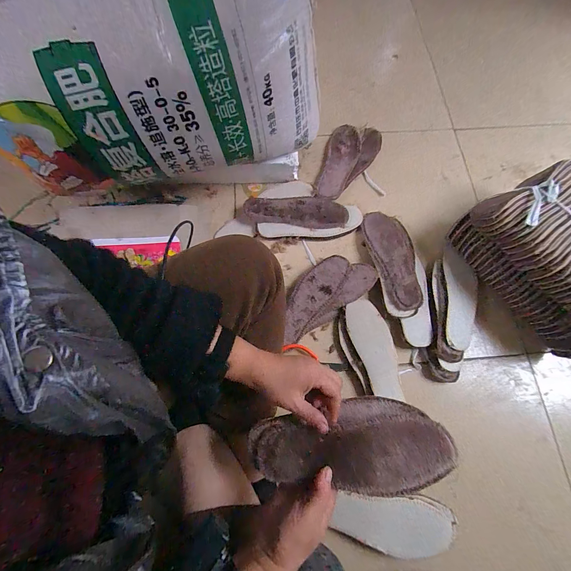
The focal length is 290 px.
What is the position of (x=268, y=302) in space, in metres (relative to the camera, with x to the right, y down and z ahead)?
(-0.026, 0.026, 0.443)

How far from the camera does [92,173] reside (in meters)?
0.516

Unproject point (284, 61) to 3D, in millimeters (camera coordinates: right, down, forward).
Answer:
(-1, -377, 482)

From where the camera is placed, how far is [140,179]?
559 millimetres

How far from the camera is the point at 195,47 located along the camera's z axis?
0.421m

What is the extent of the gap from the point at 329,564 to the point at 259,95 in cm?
75.2

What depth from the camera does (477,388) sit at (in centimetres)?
58.3

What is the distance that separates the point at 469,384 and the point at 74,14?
899mm

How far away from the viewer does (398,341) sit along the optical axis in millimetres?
582

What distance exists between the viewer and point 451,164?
2.485 ft

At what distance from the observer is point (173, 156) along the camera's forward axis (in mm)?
530

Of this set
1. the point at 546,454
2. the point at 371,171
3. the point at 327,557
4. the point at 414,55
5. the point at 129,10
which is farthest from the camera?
the point at 414,55

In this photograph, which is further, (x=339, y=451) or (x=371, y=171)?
(x=371, y=171)

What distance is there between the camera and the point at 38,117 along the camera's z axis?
434 millimetres

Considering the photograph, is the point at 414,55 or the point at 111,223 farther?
the point at 414,55

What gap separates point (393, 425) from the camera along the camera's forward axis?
14.38 inches

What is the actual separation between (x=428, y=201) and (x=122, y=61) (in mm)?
684

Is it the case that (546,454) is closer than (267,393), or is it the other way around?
(267,393)

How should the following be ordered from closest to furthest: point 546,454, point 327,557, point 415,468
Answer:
point 415,468 → point 327,557 → point 546,454

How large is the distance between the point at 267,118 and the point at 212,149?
0.118 meters

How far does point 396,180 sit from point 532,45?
0.713m

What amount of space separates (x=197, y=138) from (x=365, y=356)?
51.6 centimetres

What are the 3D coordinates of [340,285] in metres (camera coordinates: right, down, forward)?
(0.119, 0.000, 0.618)
